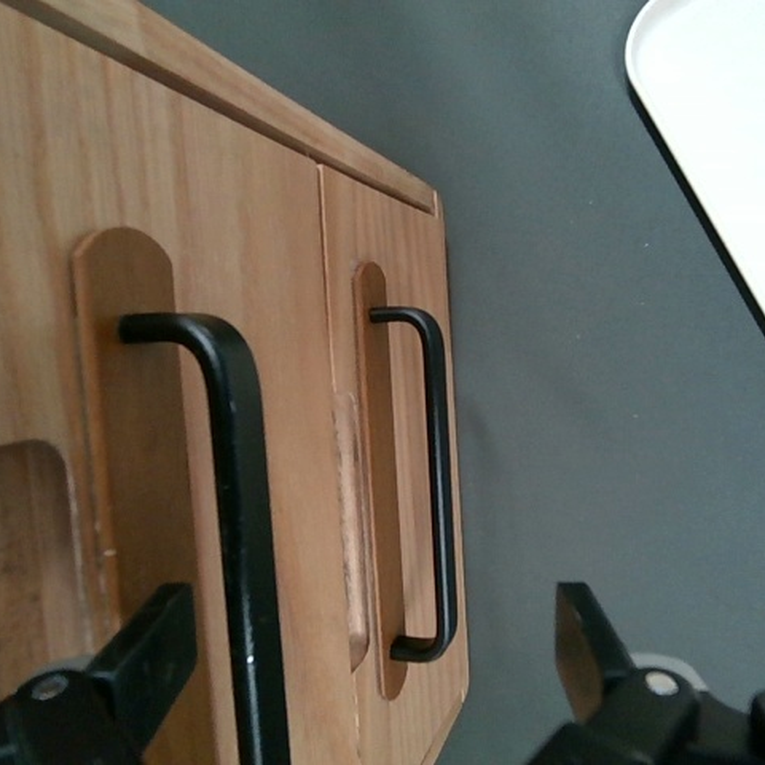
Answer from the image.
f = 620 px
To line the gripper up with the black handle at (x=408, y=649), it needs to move 1 centimeter right.
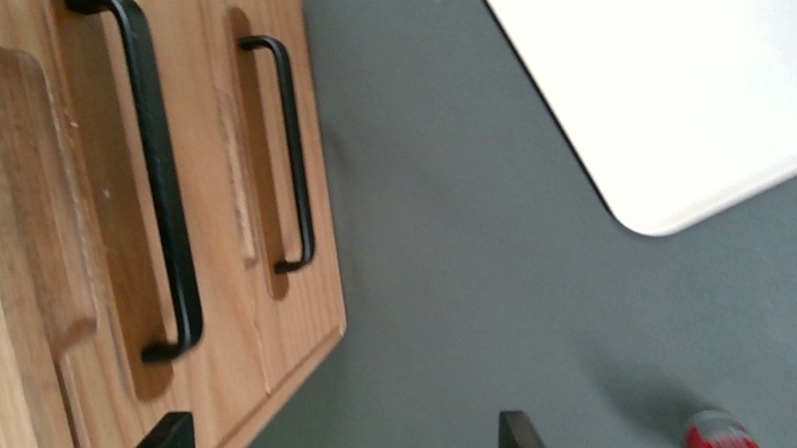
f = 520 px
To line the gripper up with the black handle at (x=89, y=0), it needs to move 11 centimeters left.
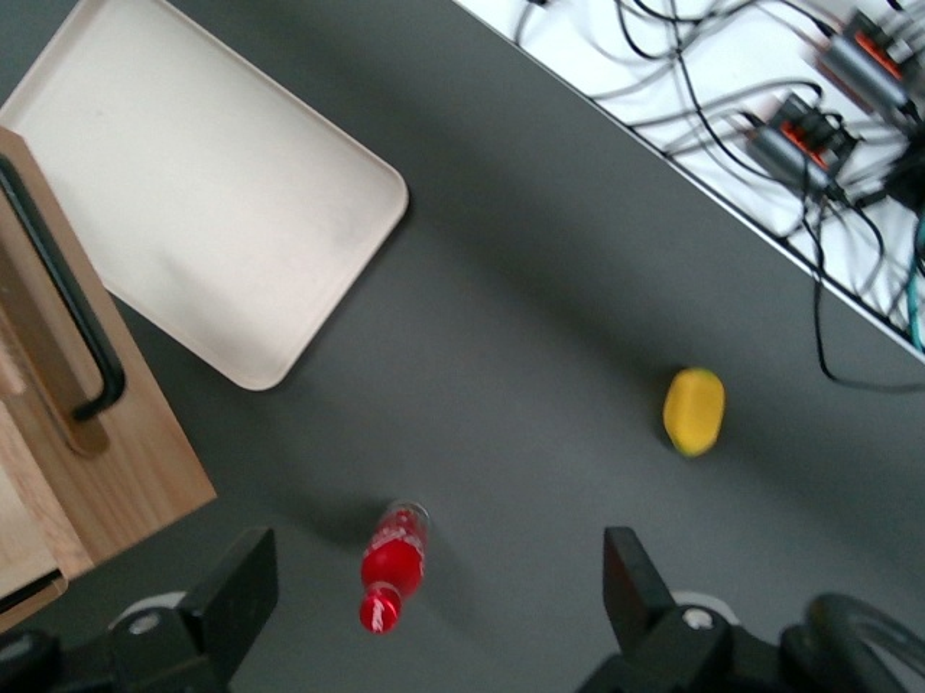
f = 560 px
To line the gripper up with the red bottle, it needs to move 5 centimeters left.
